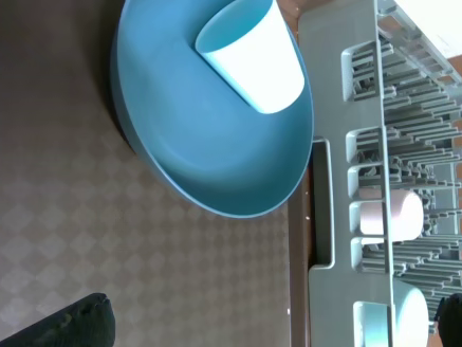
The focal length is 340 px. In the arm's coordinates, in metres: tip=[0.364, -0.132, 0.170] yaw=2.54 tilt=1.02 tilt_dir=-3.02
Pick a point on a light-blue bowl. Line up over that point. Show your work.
Light-blue bowl: at (226, 151)
Going straight down, the gripper lands at: (46, 270)
Error right in the picture ≈ 0.137 m
Error up in the picture ≈ 0.101 m
Picture right, in the arm's axes = (cos(yaw), sin(yaw)) = (cos(2.54), sin(2.54)) = (-0.824, 0.566)
Picture up, in the arm's axes = (-sin(yaw), cos(yaw)) = (-0.566, -0.824)
Move = error right · picture right + error up · picture up = 0.137 · (-0.824, 0.566) + 0.101 · (-0.566, -0.824) = (-0.170, -0.006) m
Target = tip + move = (0.364, -0.132) + (-0.170, -0.006) = (0.194, -0.138) m
Distance to move = √((-0.170)² + (-0.006)²) = 0.170 m
Already lined up (within 0.02 m)? 0.170 ≥ 0.02, so no
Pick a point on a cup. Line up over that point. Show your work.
Cup: at (243, 42)
Going straight down, the gripper lands at: (46, 270)
Error right in the picture ≈ 0.101 m
Error up in the picture ≈ 0.173 m
Picture right, in the arm's axes = (cos(yaw), sin(yaw)) = (cos(2.54), sin(2.54)) = (-0.824, 0.566)
Picture up, in the arm's axes = (-sin(yaw), cos(yaw)) = (-0.566, -0.824)
Move = error right · picture right + error up · picture up = 0.101 · (-0.824, 0.566) + 0.173 · (-0.566, -0.824) = (-0.181, -0.085) m
Target = tip + move = (0.364, -0.132) + (-0.181, -0.085) = (0.183, -0.217) m
Distance to move = √((-0.181)² + (-0.085)²) = 0.200 m
Already lined up (within 0.02 m)? 0.200 ≥ 0.02, so no
